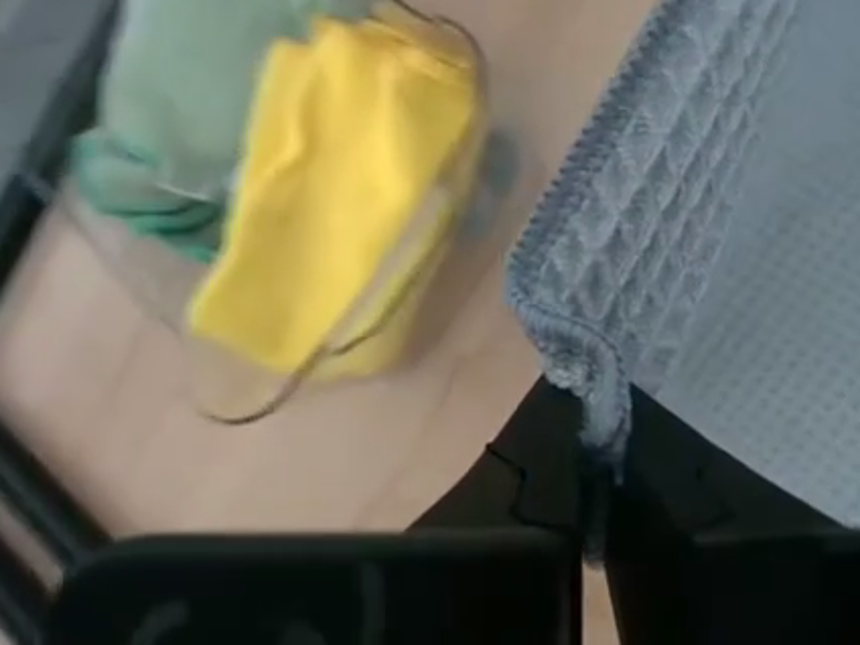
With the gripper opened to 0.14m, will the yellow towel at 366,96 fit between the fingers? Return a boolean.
True
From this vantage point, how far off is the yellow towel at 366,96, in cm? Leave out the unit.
27
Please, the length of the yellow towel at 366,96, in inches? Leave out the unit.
6
